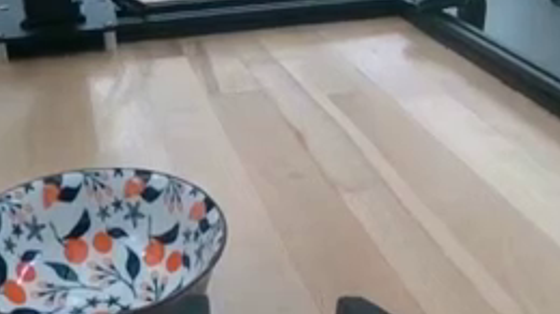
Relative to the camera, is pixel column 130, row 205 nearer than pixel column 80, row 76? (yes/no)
Yes.
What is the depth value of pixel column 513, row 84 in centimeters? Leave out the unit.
64.6
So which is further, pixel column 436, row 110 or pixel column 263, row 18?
pixel column 263, row 18
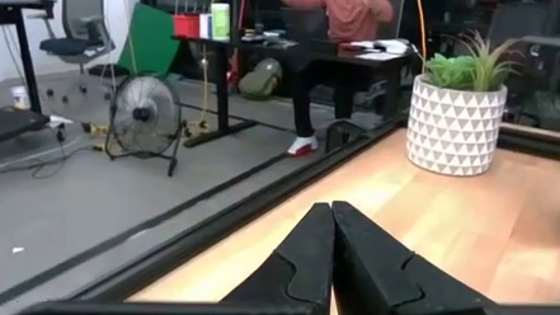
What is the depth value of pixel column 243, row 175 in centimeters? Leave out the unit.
250.5
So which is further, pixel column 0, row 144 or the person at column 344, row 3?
pixel column 0, row 144
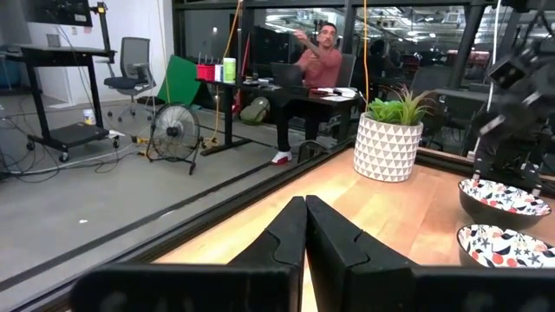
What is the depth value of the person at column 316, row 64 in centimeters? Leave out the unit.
229.2
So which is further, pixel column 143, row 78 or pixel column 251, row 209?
pixel column 143, row 78
